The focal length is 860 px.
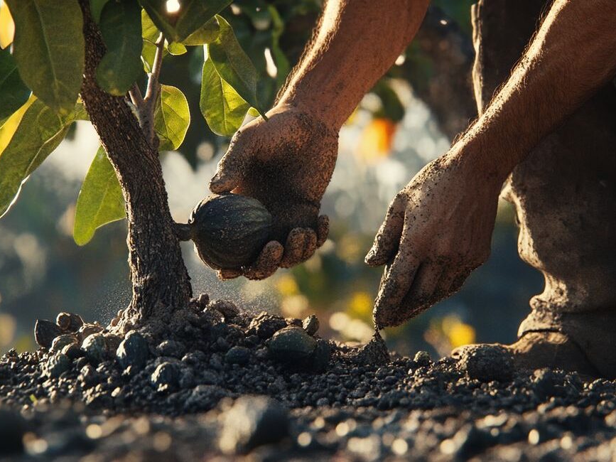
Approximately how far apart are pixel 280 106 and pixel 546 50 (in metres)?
0.82

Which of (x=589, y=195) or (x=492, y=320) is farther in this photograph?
(x=492, y=320)

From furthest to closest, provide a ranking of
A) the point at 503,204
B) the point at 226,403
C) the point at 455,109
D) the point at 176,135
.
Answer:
1. the point at 503,204
2. the point at 455,109
3. the point at 176,135
4. the point at 226,403

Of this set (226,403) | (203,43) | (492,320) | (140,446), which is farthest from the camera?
(492,320)

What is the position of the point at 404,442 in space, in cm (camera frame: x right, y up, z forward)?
(14, -31, 125)

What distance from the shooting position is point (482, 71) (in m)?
3.15

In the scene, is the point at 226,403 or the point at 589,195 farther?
the point at 589,195

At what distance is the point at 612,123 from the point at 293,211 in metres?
1.16

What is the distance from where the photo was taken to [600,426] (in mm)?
1500

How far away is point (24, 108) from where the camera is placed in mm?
2780

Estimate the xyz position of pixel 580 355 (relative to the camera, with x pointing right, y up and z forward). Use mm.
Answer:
(930, -424, 2969)

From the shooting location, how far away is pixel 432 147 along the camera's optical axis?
35.4 metres

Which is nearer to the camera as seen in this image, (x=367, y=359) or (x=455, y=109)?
(x=367, y=359)

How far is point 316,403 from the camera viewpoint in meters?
1.92

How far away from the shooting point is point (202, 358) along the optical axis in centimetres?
206

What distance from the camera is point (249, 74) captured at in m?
2.24

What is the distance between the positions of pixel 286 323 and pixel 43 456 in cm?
136

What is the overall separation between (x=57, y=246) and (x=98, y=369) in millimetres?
24276

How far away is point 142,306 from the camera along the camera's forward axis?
2254 millimetres

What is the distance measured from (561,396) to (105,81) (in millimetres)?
1192

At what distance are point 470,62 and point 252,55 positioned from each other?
1.32m

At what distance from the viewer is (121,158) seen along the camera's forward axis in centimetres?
225

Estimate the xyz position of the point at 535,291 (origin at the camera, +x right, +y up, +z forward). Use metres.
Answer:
(5.27, -1.41, 20.14)
